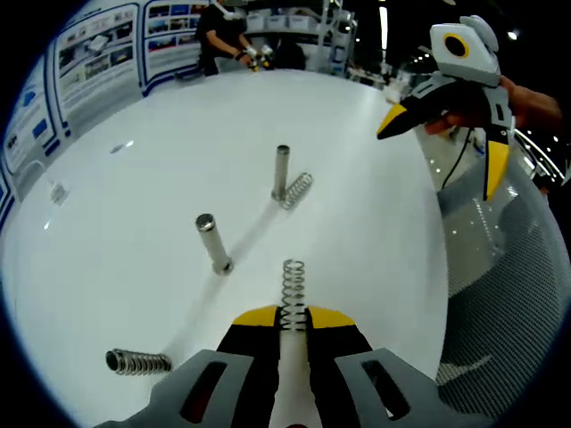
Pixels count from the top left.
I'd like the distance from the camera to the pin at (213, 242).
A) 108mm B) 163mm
A) 108mm
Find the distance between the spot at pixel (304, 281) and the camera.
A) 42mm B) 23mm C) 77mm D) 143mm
D) 143mm
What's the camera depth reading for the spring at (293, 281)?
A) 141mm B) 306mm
A) 141mm
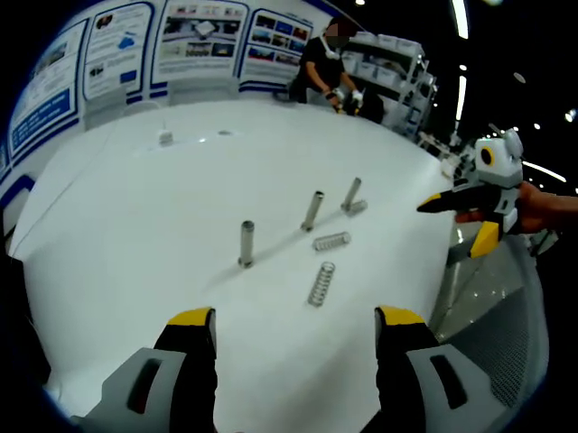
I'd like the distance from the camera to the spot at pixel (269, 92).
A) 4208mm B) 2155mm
B) 2155mm
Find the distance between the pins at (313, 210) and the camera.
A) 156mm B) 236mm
B) 236mm
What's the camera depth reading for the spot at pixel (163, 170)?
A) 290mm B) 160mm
A) 290mm
